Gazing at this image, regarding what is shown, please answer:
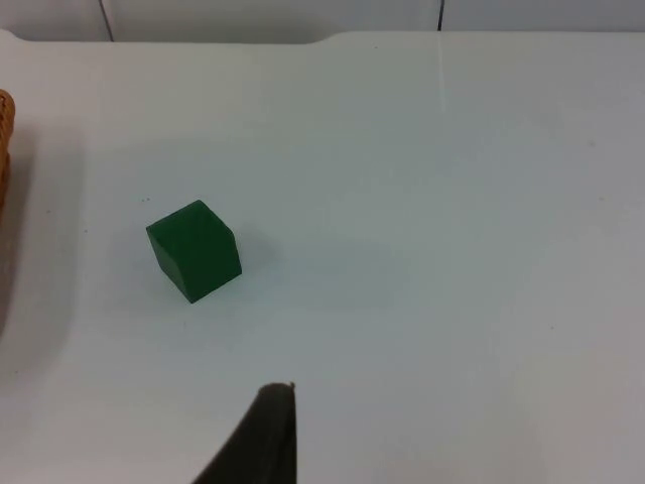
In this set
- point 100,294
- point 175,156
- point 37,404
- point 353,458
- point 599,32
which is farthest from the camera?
point 599,32

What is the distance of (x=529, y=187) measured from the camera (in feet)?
1.83

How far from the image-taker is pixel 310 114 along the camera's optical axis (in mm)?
636

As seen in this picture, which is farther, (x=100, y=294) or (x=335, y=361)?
(x=100, y=294)

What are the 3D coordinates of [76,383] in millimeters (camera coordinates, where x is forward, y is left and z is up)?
(441, 175, -89)

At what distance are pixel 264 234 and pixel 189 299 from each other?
0.295ft

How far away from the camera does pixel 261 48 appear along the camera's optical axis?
2.363 feet

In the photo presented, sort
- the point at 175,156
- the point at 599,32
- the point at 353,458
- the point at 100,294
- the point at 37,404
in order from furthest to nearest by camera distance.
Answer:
1. the point at 599,32
2. the point at 175,156
3. the point at 100,294
4. the point at 37,404
5. the point at 353,458

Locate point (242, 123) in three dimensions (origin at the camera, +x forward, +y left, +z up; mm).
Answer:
(630, 81, 139)

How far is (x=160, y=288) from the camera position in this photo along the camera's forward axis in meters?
0.49

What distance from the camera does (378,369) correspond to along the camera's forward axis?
0.44m

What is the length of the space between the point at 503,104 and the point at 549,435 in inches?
14.22

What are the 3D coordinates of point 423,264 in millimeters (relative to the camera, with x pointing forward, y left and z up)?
(501, -84, -4)

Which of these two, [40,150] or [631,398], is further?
[40,150]

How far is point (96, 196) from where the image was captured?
0.57 metres

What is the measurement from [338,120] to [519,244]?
229 mm

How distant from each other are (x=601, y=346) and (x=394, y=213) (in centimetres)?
19.6

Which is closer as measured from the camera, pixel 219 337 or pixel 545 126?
pixel 219 337

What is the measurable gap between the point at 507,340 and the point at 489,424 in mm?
70

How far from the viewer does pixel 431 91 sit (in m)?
0.66

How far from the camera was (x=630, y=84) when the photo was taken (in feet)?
2.14

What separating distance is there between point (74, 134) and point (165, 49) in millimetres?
169

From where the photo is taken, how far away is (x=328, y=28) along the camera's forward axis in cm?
74.7
